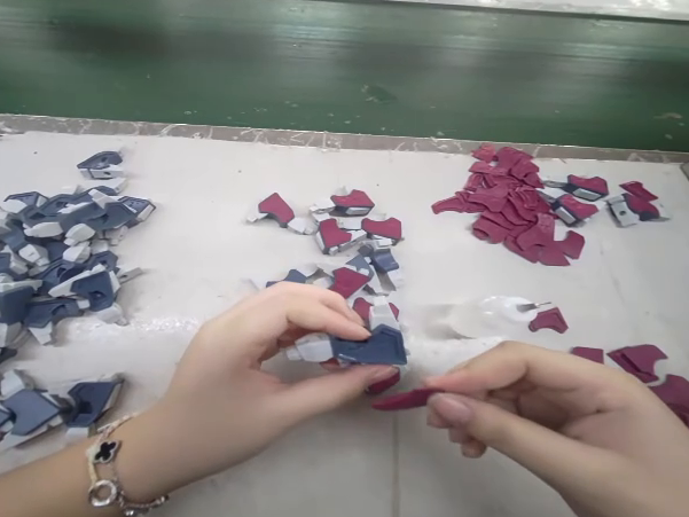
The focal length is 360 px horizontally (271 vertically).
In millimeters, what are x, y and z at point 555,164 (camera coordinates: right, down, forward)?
(226, -139, 410)

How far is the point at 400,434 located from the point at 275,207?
0.24 meters

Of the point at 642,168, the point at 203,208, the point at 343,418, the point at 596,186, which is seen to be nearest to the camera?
the point at 343,418

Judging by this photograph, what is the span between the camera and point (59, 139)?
0.32 m

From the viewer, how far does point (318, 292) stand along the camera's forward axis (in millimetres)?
192

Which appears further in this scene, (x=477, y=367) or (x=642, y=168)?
(x=642, y=168)

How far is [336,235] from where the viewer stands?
1.031 ft

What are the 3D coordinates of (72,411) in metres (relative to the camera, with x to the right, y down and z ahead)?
(-0.180, 0.132, 0.234)

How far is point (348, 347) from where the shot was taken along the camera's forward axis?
193 mm

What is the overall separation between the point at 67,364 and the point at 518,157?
1.589ft

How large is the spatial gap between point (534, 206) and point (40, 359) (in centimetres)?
45.9

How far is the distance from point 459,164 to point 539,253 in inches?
5.47

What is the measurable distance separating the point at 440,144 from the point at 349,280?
245mm

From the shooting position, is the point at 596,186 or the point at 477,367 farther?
the point at 596,186

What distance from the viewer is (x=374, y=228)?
12.83 inches

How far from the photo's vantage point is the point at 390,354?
0.637ft

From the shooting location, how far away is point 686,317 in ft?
1.20

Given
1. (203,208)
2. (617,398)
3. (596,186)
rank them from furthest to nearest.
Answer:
(596,186) > (203,208) > (617,398)

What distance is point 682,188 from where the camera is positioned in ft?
1.40

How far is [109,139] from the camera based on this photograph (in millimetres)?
332

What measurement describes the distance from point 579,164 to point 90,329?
52.2 centimetres

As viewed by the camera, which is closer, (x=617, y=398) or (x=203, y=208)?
(x=617, y=398)

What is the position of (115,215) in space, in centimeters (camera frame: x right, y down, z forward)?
(-19.2, -4.7, 27.4)
